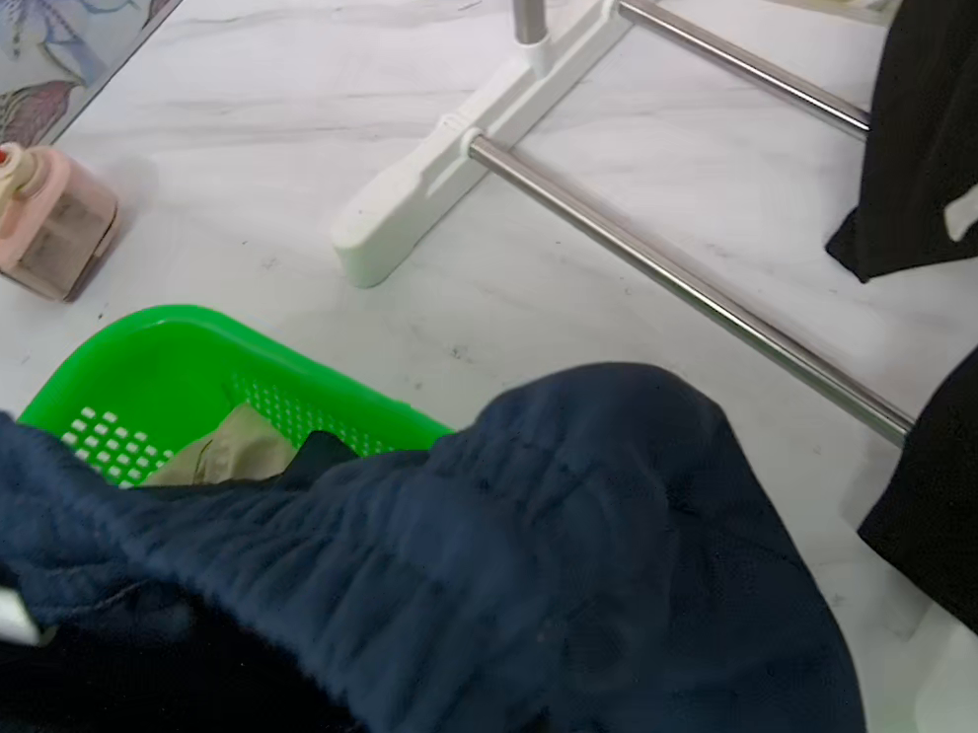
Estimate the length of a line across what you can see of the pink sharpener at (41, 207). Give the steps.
Actual span: about 8.3 cm
Edge pixels: (1, 272), (72, 160)
Span in the image = sqrt((72 - 1)^2 + (272 - 160)^2) = 133 px
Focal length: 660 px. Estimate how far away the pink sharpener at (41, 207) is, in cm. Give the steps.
Depth = focal length * actual span / span in the image = 660 * 8.3 / 133 = 41.2 cm
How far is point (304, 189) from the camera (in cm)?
50.0
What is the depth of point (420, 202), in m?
0.44
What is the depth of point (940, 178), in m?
0.32
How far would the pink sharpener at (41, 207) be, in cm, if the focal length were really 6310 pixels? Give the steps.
Depth = focal length * actual span / span in the image = 6310 * 8.3 / 133 = 393.8 cm
